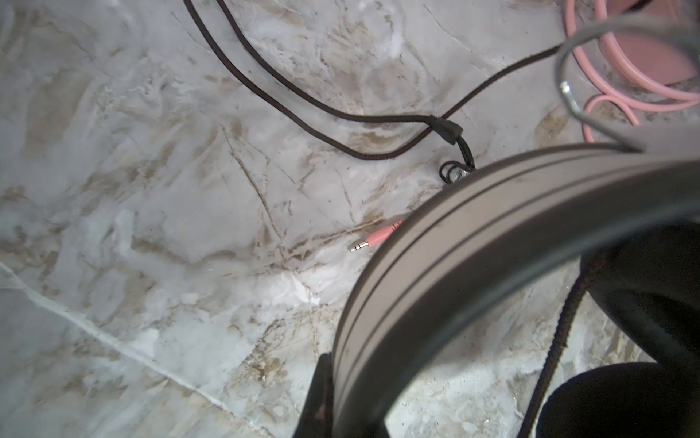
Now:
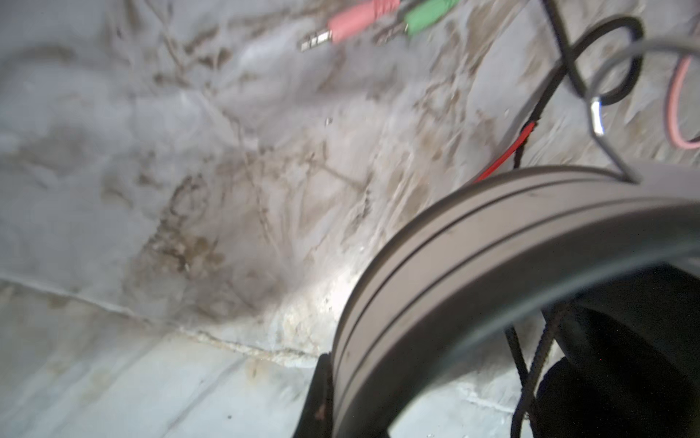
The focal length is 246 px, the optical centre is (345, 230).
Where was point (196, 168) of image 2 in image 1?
[281, 315]
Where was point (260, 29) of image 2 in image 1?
[328, 240]
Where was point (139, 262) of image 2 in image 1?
[237, 372]
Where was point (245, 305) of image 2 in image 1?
[295, 410]
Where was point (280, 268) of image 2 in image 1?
hidden
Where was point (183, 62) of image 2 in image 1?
[286, 257]
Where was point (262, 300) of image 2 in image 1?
hidden
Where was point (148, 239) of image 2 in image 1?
[246, 357]
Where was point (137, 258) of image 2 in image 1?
[237, 369]
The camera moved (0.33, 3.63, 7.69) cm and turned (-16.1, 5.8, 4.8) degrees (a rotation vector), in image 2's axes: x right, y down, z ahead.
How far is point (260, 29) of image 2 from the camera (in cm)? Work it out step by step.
Match in image 1: (328, 240)
Lens distortion: small, but non-square pixels can throw off triangulation
Depth by eye ≈ 10.4 cm
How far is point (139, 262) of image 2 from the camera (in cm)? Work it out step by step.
Match in image 1: (237, 372)
Lens distortion: small, but non-square pixels can throw off triangulation
Depth by eye ≈ 11.0 cm
